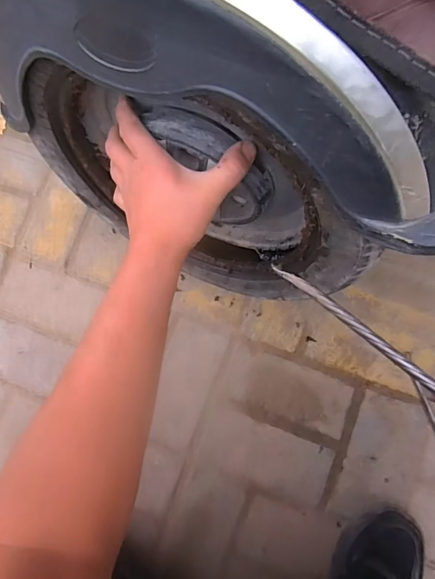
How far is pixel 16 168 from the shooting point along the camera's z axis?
0.722m

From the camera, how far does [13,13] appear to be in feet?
0.902

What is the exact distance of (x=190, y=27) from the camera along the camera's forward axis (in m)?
0.221

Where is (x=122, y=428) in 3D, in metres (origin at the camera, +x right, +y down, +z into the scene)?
(-0.063, 0.092, 0.271)

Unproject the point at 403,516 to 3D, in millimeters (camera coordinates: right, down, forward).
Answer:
(240, 294, 540)

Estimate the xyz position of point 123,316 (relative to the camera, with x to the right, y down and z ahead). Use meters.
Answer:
(-0.067, 0.019, 0.293)

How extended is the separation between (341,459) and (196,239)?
432 millimetres

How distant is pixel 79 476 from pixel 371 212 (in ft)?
0.834

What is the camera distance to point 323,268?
0.393 metres

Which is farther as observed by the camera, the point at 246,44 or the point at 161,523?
the point at 161,523

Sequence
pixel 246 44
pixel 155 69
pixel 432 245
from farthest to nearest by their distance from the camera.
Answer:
pixel 432 245 > pixel 155 69 > pixel 246 44

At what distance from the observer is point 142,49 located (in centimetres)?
24.6

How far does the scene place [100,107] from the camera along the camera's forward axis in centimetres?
41.6

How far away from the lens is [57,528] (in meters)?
0.228

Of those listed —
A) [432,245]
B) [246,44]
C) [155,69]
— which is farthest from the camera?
[432,245]

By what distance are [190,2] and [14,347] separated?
59.0 centimetres

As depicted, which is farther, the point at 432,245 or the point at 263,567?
the point at 263,567

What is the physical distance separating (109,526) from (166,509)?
0.385 m

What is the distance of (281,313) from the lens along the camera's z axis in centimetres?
64.3

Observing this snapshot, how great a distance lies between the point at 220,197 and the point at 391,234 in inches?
5.10

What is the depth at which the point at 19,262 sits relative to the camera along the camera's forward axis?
680 millimetres

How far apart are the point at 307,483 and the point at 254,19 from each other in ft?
1.888
